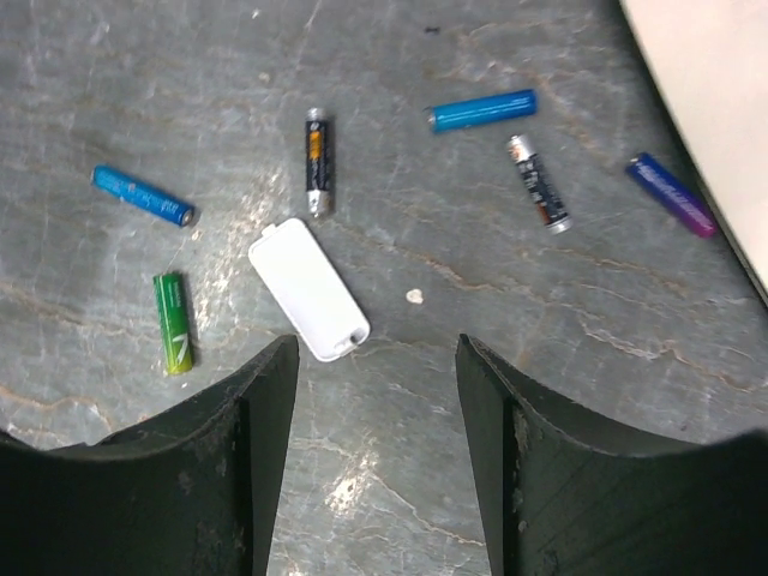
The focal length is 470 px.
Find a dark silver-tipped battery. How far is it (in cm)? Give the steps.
Position in the image: (545, 197)
Opposite edges: (514, 135), (562, 230)
Apparent size = √((562 - 514)² + (230 - 135)²) = 106 px
True size ≈ 4.3 cm
Depth = focal length · true size / apparent size = 470 · 4.3 / 106 = 19.1 cm
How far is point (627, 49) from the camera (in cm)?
19.1
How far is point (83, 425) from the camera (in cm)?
21.2
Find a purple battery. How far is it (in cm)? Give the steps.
Position in the image: (643, 168)
Opposite edges: (633, 158), (713, 232)
Apparent size = √((713 - 633)² + (232 - 158)²) = 109 px
True size ≈ 4.4 cm
Depth = focal length · true size / apparent size = 470 · 4.4 / 109 = 19.0 cm
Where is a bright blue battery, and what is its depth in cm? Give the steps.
Position in the image: (137, 192)
Opposite edges: (92, 172), (192, 218)
Apparent size = √((192 - 92)² + (218 - 172)²) = 110 px
True size ≈ 4.4 cm
Depth = focal length · true size / apparent size = 470 · 4.4 / 110 = 18.8 cm
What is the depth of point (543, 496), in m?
0.074
